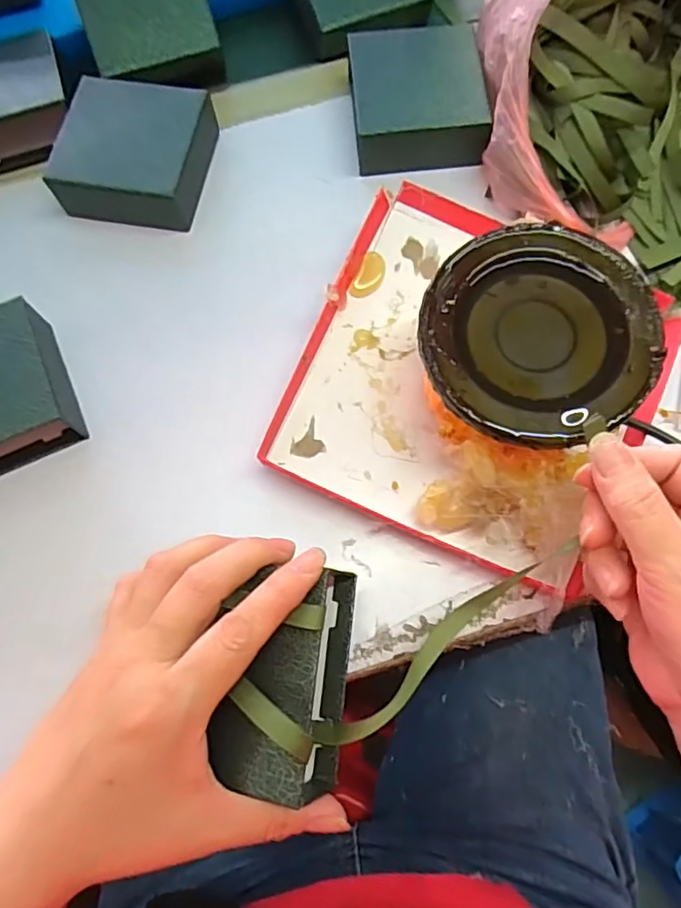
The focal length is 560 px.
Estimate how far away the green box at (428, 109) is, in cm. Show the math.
Edges: (419, 27), (419, 171)
True size: about 10.1 cm
Size in the image = 171 - 27 = 144 px
Distance from the camera = focal length * true size / size in the image = 560 * 10.1 / 144 = 39.3 cm
